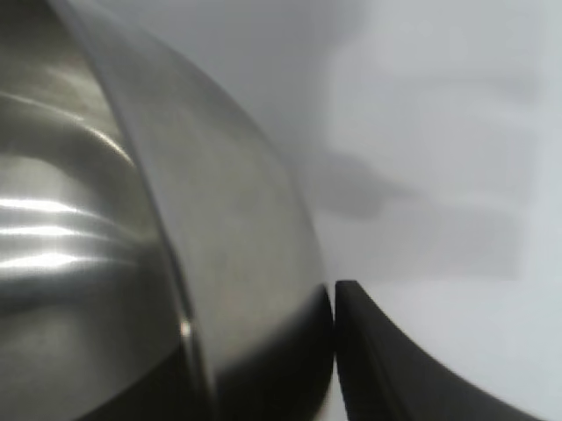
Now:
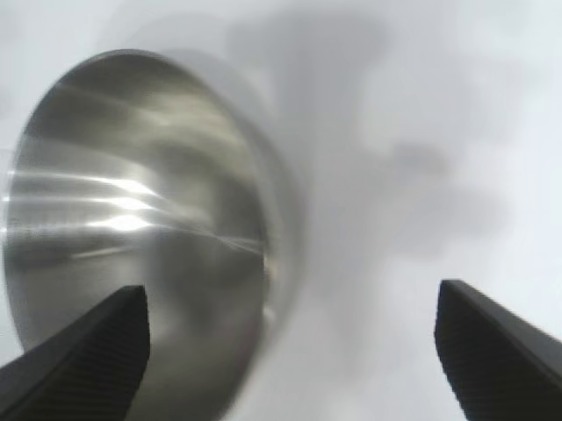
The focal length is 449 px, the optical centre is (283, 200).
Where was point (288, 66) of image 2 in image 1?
[182, 43]
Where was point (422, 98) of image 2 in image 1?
[345, 77]
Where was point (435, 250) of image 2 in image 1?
[372, 264]
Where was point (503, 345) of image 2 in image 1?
on the gripper
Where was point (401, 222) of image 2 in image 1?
[331, 232]
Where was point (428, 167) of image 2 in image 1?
[358, 162]
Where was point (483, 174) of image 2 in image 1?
[422, 168]
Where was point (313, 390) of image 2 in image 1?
out of view
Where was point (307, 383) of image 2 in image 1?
out of view
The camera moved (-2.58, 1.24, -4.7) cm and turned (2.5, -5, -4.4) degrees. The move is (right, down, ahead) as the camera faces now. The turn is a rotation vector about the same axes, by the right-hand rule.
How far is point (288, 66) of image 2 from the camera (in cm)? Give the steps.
In image 1: (182, 43)
Lens distortion: small
Corrected for the turn = (182, 43) rotated by (-2.5, 5, 4.4) degrees = (235, 61)
Parallax in x = 235 - 288 = -53 px
Pixels from centre = 235 - 283 = -48 px
Depth = (focal length · move right - pixels from centre · move ahead) / parallax = (449 · (-2.58) - (-48) · (-4.7)) / (-53) = (-1158.42 - 225.6) / (-53) = -1384.02 / (-53) = 26.1 cm
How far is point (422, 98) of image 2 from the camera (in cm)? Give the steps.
In image 1: (345, 77)
Lens distortion: small
Corrected for the turn = (345, 77) rotated by (-2.5, 5, 4.4) degrees = (393, 103)
Parallax in x = 393 - 422 = -29 px
Pixels from centre = 393 - 283 = 110 px
Depth = (focal length · move right - pixels from centre · move ahead) / parallax = (449 · (-2.58) - 110 · (-4.7)) / (-29) = (-1158.42 - (-517)) / (-29) = -641.42 / (-29) = 22.1 cm
